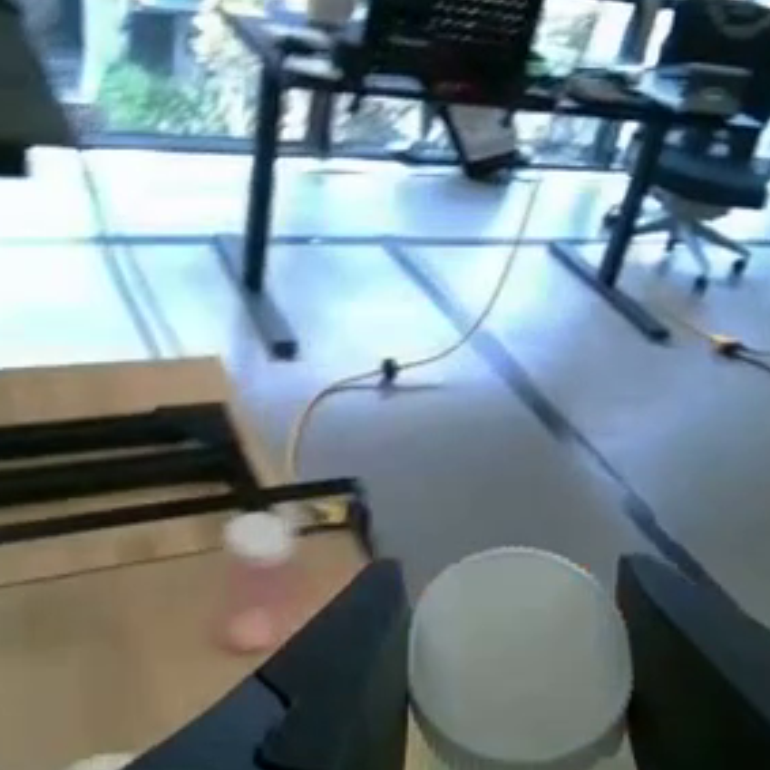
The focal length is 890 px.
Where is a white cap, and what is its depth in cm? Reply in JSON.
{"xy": [257, 534], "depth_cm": 35.5}
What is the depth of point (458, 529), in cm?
203.5
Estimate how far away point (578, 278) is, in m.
3.346
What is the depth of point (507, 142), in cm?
393.7
